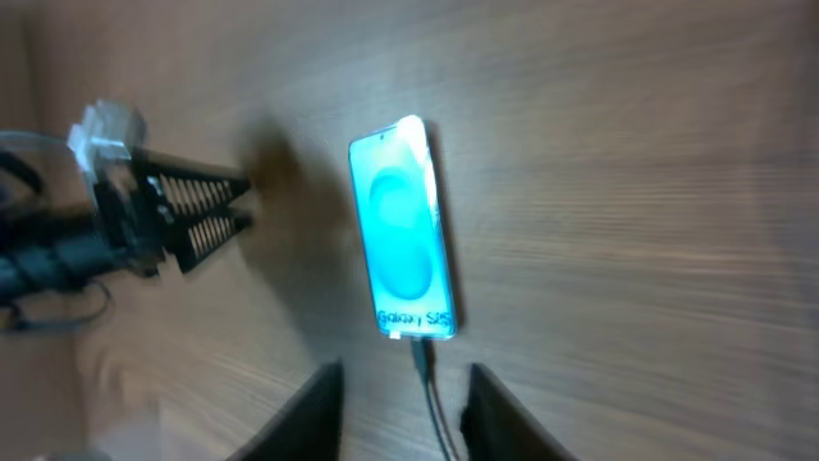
Do we move right or left to line up with the phone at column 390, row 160?
1) right
2) left
2)
Along the gripper's pointing direction, how far is the fingertip plane from the phone?
1) 0.21 m
2) 0.39 m
3) 0.73 m
1)
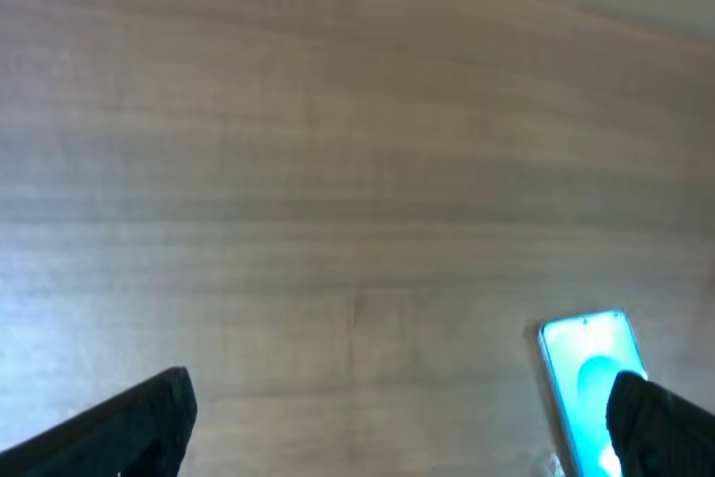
Do we move right or left to line up with the phone?
1) left
2) right
2)
Along the gripper's pointing direction, how far is the fingertip plane from the phone?
1) 0.14 m
2) 0.07 m
1)
